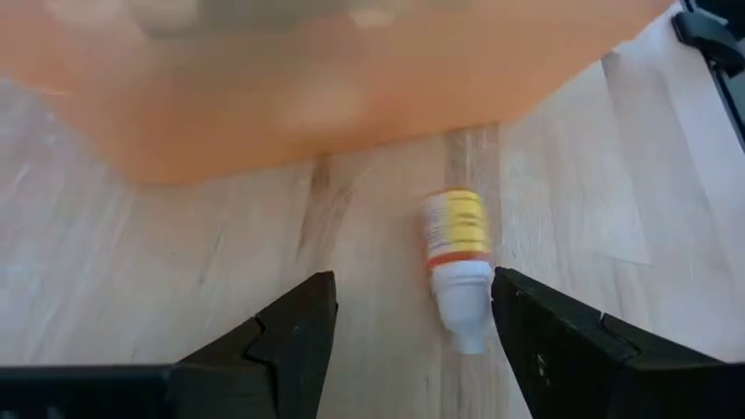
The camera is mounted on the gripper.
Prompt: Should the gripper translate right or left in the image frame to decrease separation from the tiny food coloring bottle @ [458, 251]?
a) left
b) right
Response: b

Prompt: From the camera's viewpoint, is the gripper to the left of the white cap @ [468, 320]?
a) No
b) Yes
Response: b

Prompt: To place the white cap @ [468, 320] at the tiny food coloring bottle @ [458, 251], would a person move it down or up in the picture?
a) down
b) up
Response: b

